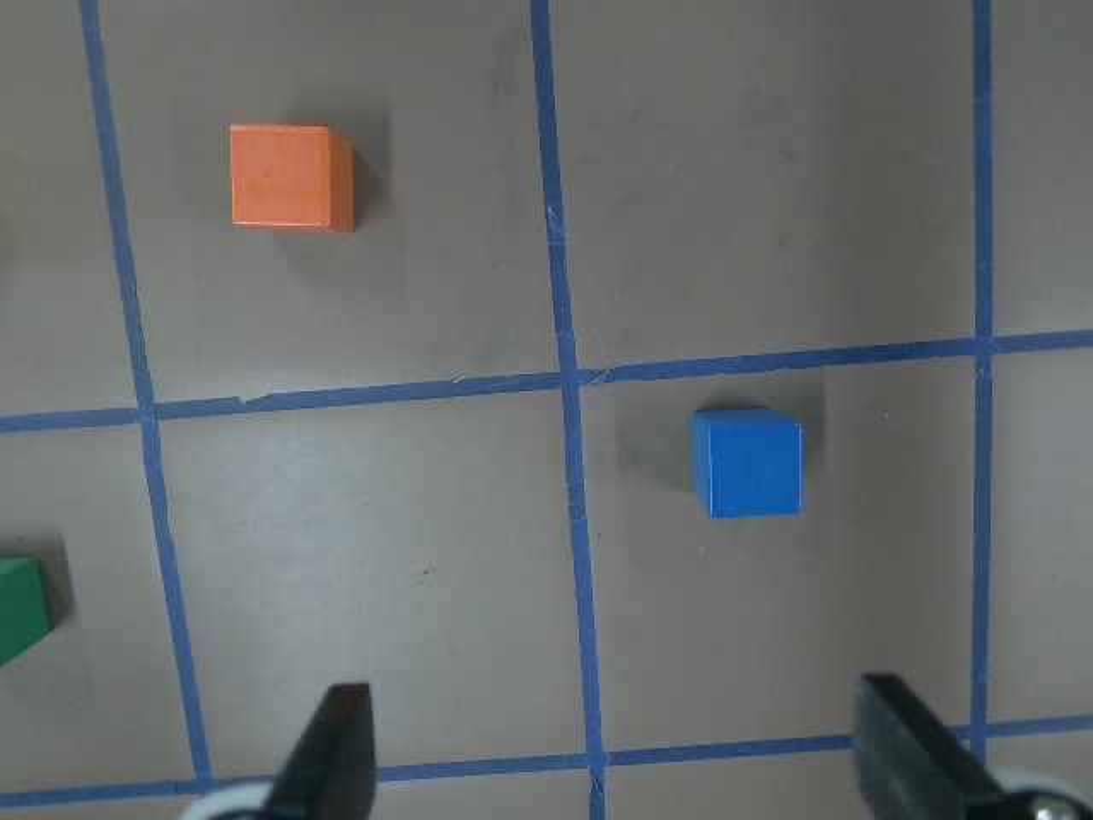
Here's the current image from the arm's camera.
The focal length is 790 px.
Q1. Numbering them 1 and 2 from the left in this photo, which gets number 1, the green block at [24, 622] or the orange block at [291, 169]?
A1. the green block

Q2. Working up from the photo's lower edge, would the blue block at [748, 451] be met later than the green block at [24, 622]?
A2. yes

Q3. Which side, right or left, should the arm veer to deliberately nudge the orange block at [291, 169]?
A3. left

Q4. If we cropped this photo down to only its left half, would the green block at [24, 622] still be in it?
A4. yes

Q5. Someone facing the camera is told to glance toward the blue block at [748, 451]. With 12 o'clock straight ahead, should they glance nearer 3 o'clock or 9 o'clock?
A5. 9 o'clock

